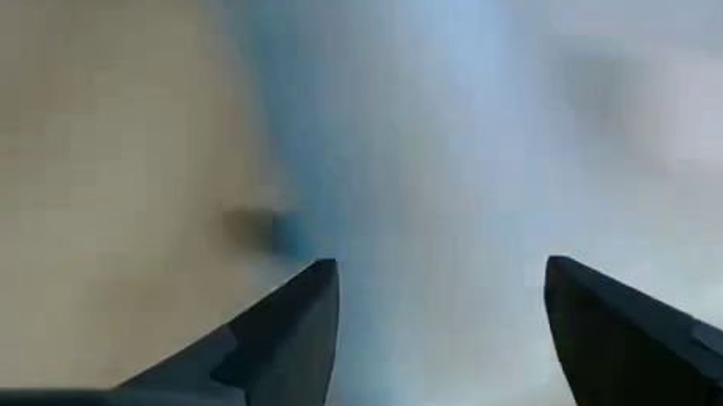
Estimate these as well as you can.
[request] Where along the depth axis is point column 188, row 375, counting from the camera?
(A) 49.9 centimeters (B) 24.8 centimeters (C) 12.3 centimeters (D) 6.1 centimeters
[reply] (D)
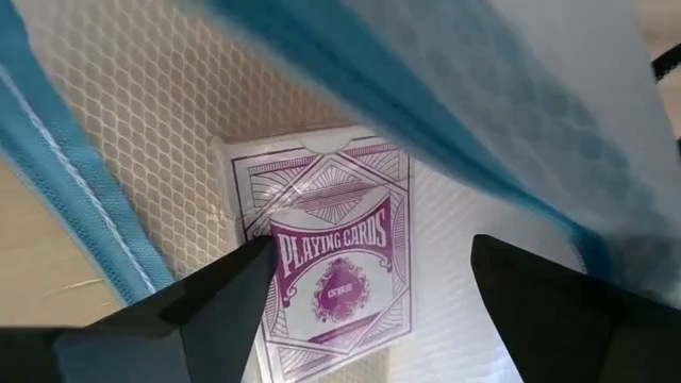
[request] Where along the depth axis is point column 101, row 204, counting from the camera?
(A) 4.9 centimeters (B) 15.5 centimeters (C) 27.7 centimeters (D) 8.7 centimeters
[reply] (D)
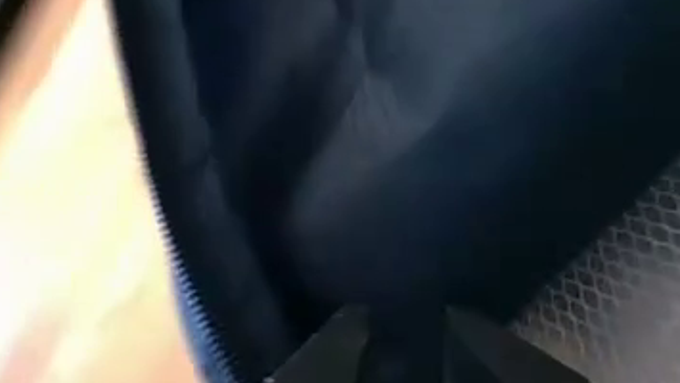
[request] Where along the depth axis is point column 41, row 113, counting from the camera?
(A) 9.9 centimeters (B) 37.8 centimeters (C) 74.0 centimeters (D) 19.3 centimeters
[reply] (B)
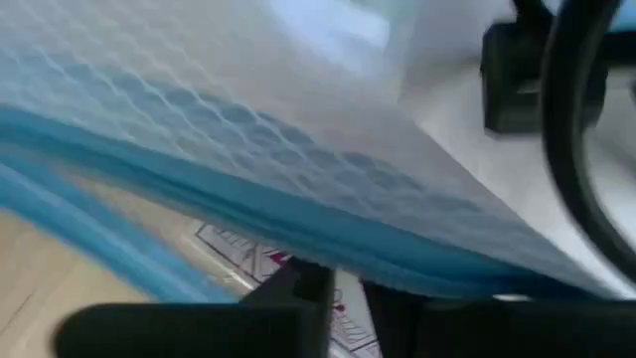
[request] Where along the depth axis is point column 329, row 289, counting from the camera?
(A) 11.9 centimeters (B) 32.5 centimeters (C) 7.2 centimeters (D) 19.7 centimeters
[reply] (C)
